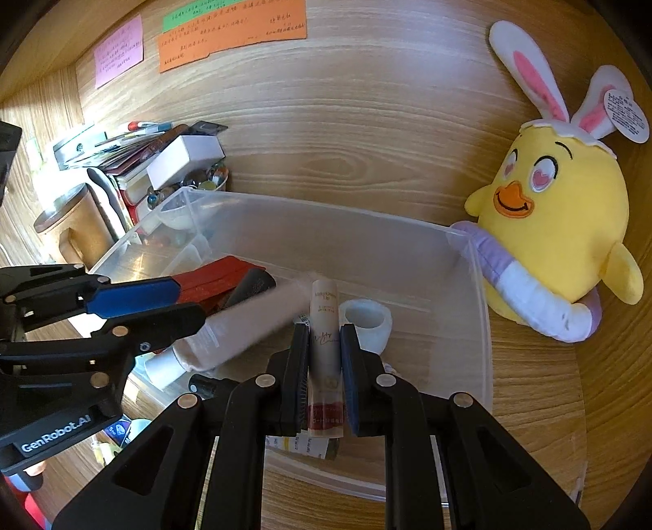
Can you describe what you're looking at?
My black gripper is holding a slim tube over a clear plastic bin of small items on a wooden surface, with a yellow chick plush wearing bunny ears on the right and a mug and assorted clutter on the left.

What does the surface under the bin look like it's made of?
It looks like wood, or a wood-grain laminate.

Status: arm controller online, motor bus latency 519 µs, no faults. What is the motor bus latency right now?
519 µs

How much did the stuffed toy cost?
I can't tell from the photo.

Is the spot at pixel (388, 419) out past 0.04 m from the camera? Return a boolean.
true

